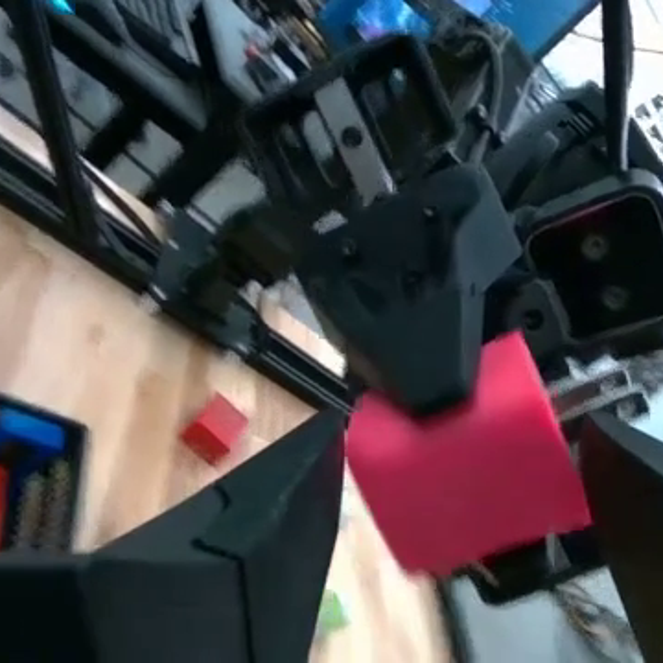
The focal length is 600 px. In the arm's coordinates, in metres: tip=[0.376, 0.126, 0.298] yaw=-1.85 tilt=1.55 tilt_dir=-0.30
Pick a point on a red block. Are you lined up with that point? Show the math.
Red block: pixel (466, 476)
Going straight down, the gripper lands at: (464, 436)
Error right in the picture ≈ 0.002 m
Error up in the picture ≈ -0.009 m
Picture right, in the arm's axes = (cos(yaw), sin(yaw)) = (cos(-1.85), sin(-1.85)) = (-0.276, -0.961)
Picture up, in the arm's axes = (-sin(yaw), cos(yaw)) = (0.961, -0.276)
Move = error right × picture right + error up × picture up = 0.002 × (-0.276, -0.961) + (-0.009) × (0.961, -0.276) = (-0.009, 0.001) m
Goal = tip + move = (0.376, 0.126) + (-0.009, 0.001) = (0.367, 0.127) m
Distance to move = √((-0.009)² + 0.001²) = 0.009 m
Lined up (within 0.02 m)? 0.009 < 0.02, so yes
